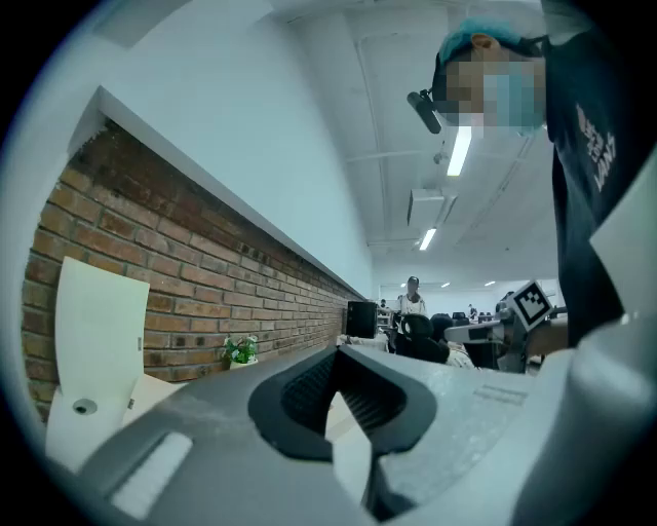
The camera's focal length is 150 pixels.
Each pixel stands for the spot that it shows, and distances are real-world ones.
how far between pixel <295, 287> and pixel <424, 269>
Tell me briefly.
roughly 429 cm
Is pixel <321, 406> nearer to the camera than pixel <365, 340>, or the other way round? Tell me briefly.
Should be pixel <321, 406>.
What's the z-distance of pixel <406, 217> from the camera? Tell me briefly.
Roughly 310 cm.
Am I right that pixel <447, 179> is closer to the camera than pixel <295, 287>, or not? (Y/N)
N
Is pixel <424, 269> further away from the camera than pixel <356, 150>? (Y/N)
Y
